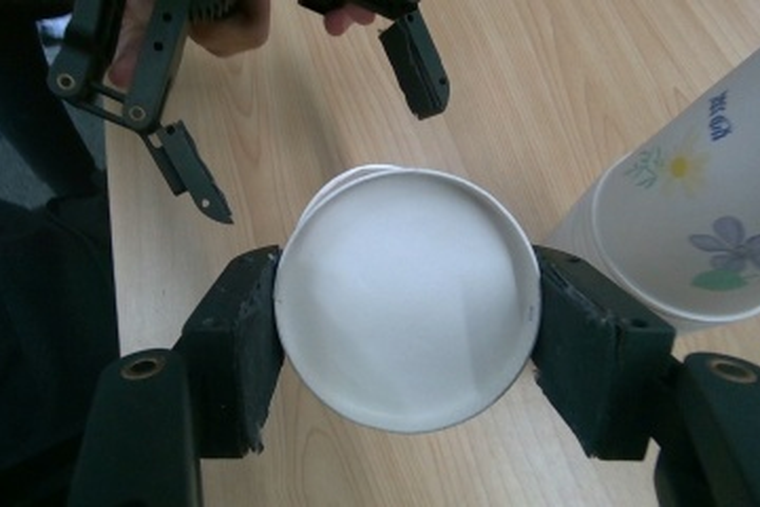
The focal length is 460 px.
How wide is the paper cup at (408, 294) where the fingers would close on it? I need it in mm. No need to be exact. Answer: 52 mm
how far away is the paper cup at (408, 294) from the camera in this shot
I need it in mm. No need to be exact. Answer: 92 mm
